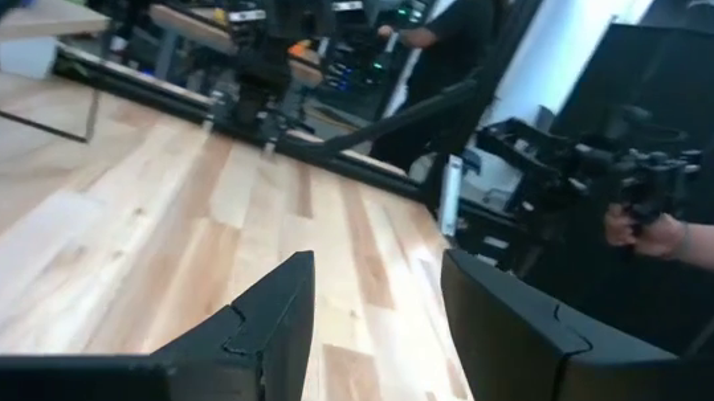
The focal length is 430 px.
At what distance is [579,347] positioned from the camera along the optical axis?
6.1 centimetres

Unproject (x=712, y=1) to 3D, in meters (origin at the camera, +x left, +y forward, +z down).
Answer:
(-2.920, 3.583, -1.636)

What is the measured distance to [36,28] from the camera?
0.32 metres

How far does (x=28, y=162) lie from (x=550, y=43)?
15.195 feet

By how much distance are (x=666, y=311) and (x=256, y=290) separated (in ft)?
8.68

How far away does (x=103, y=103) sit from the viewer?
24.86 inches

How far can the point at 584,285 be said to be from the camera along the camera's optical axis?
8.726ft

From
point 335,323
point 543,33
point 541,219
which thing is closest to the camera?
point 335,323

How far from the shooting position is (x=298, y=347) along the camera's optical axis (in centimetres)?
8.2

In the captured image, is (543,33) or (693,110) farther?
(543,33)

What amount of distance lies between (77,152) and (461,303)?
51.5 centimetres

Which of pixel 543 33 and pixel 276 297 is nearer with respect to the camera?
pixel 276 297

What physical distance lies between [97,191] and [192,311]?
0.622 ft

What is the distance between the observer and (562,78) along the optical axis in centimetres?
421.9

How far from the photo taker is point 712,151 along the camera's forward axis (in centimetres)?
214.7

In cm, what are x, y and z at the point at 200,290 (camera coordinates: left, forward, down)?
(13.3, 35.9, 7.6)

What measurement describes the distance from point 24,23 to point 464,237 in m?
0.77

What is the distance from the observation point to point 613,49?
116.24 inches

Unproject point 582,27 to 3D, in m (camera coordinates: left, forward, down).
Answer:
(-2.132, 4.092, -1.646)

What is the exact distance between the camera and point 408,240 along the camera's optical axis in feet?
2.13

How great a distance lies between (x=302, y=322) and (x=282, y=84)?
67.0 cm

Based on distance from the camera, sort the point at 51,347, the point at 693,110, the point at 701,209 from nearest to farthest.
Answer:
the point at 51,347
the point at 701,209
the point at 693,110

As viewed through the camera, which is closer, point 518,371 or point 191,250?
point 518,371
